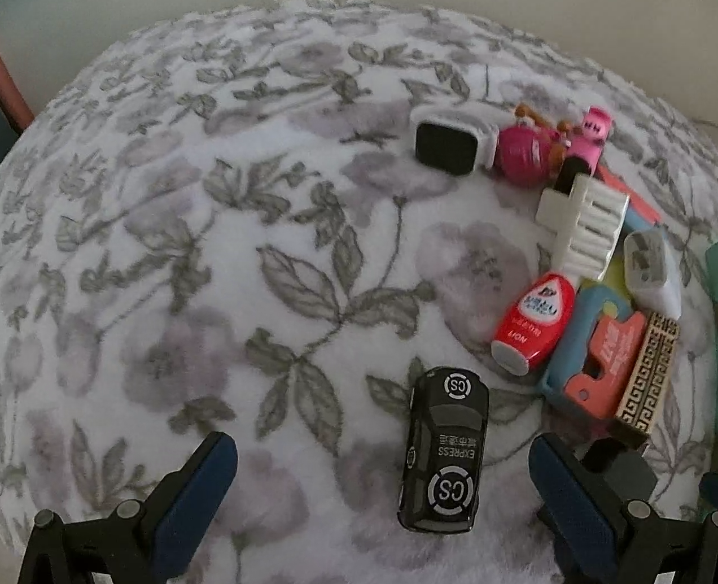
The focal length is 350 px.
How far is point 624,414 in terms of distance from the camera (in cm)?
10.8

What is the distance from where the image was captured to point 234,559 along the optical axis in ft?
0.389

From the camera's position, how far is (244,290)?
0.173m

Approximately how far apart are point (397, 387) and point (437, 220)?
94 millimetres

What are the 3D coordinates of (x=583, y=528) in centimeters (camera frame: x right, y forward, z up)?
(5.6, 5.8, -5.7)

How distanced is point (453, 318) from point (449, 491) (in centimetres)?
8.2

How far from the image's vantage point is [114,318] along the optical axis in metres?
0.171

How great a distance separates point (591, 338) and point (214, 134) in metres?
0.275

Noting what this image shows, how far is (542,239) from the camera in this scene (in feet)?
0.595

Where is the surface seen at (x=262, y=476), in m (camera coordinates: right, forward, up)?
(-0.045, 0.136, -0.081)

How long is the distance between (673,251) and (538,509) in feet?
0.693

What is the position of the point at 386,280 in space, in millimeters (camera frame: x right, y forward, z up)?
(14, 173, 6)

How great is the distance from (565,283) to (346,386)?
118mm

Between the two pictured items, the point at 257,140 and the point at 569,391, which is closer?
the point at 569,391

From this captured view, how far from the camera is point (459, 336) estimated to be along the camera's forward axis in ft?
0.524

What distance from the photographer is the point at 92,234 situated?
0.199 m

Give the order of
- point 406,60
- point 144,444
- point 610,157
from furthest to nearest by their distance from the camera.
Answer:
1. point 406,60
2. point 610,157
3. point 144,444

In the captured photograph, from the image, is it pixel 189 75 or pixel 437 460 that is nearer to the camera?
pixel 437 460

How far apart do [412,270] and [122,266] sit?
0.178 meters

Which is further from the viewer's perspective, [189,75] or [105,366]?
[189,75]

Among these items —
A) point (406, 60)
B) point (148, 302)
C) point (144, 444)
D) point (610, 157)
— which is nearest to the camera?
point (144, 444)

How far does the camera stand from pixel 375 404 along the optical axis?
5.85 inches

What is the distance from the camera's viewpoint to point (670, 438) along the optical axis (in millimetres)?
129
